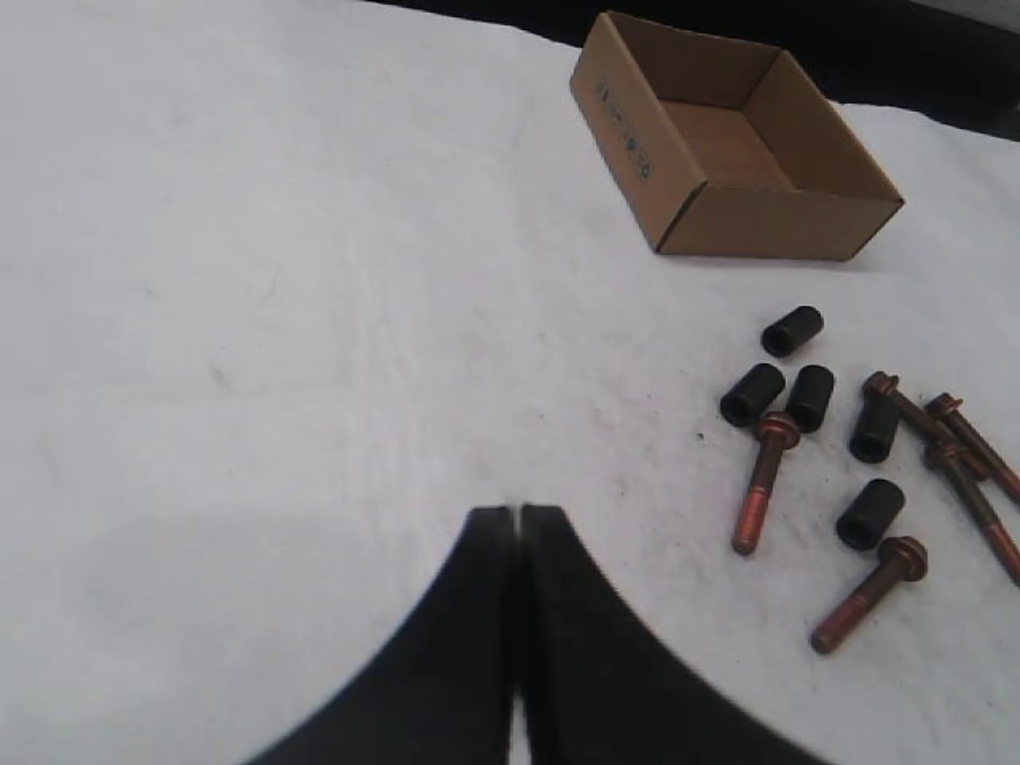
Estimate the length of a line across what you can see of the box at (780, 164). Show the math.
Real size ~ 18.5 cm
Endpoints: (585, 122), (895, 190)
Size in pixels = sqrt((895 - 585)**2 + (190 - 122)**2) = 317 px
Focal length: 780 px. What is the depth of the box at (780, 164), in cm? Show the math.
Depth = focal length * real size / size in pixels = 780 * 18.5 / 317 = 45.5 cm
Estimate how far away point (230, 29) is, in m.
0.41
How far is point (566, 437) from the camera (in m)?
0.32
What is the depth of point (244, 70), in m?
0.39
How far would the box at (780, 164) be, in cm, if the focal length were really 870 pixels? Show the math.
Depth = focal length * real size / size in pixels = 870 * 18.5 / 317 = 50.8 cm
